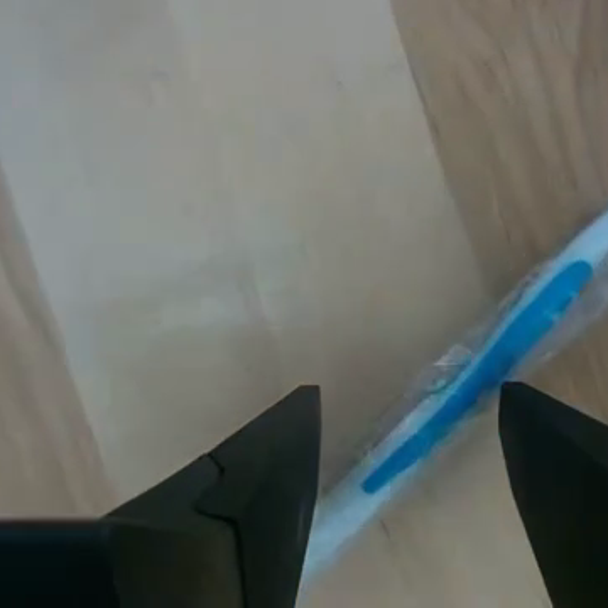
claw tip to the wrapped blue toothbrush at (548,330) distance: 3.0 centimetres.
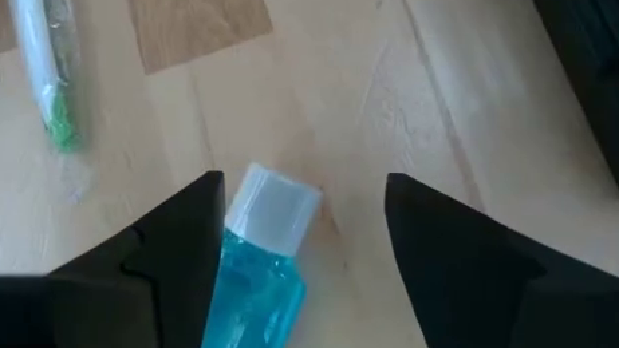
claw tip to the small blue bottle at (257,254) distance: 3.0 centimetres.
